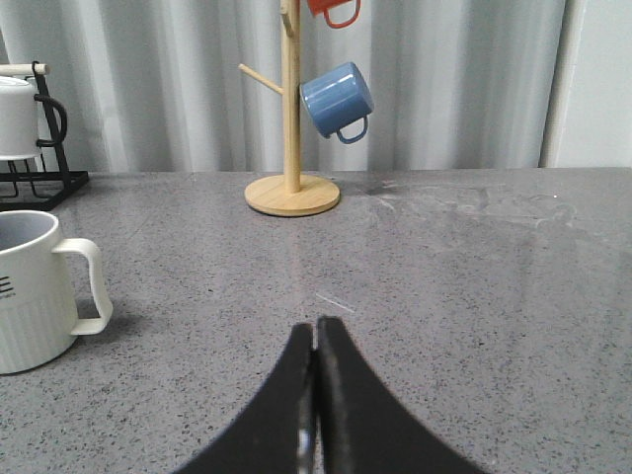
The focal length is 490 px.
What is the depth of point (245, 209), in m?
0.624
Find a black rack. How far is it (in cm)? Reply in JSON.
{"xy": [25, 188], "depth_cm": 70.3}
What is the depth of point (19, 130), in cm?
57.5
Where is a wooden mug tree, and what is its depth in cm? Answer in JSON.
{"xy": [288, 195], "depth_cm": 63.2}
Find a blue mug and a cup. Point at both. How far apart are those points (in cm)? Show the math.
Blue mug: at (337, 99), depth: about 55.0 cm
Cup: at (40, 323), depth: about 34.4 cm
Difference in the image plane: about 30.3 cm
Depth difference = 55.0 - 34.4 = 20.6 cm
Total distance = sqrt(difference in the image plane^2 + depth difference^2) = sqrt(30.3^2 + 20.6^2) = 36.6 cm
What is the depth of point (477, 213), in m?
0.594
